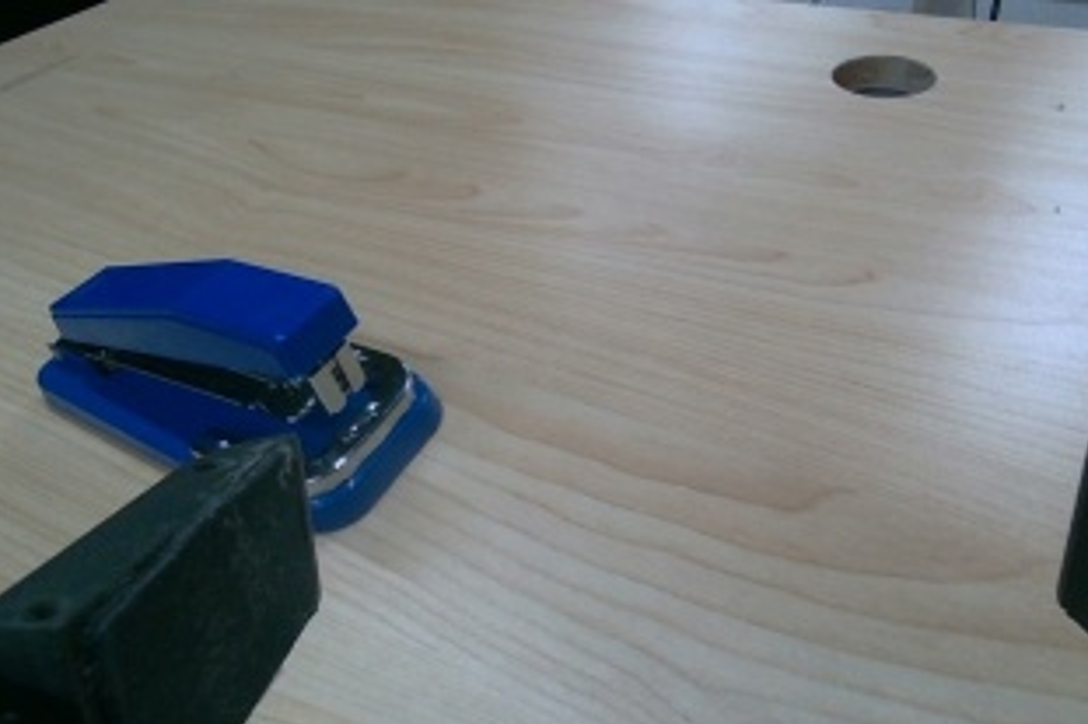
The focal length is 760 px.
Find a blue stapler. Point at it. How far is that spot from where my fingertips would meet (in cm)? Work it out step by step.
Where the fingertips would meet: pixel (684, 463), depth ≈ 11.2 cm
Blue stapler: pixel (208, 358), depth ≈ 19.8 cm
Ahead = object depth − fingertip depth = 19.8 − 11.2 = 8.6 cm
Right of the fingertips ≈ -11.8 cm
Down from the fingertips ≈ -2.2 cm
Distance = √(ahead² + right² + down²) = √(8.6² + (-11.8)² + (-2.2)²) = 14.8 cm
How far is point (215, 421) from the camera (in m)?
0.21
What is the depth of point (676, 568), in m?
0.19
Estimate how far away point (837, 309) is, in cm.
25.6
